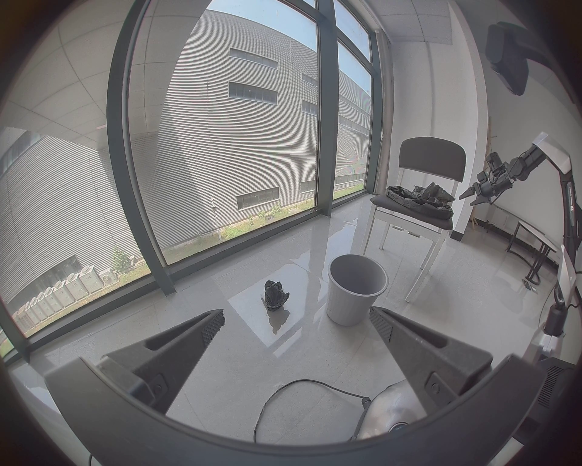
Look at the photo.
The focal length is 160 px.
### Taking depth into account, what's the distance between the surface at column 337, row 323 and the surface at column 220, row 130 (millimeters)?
approx. 1104 millimeters

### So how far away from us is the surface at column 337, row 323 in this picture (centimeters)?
approx. 57.3 centimeters

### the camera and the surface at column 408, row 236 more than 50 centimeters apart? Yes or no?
yes

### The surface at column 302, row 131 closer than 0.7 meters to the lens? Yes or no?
no

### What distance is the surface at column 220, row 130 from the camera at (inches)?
approx. 28.3 inches

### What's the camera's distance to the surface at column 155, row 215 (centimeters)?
approx. 64.3 centimeters

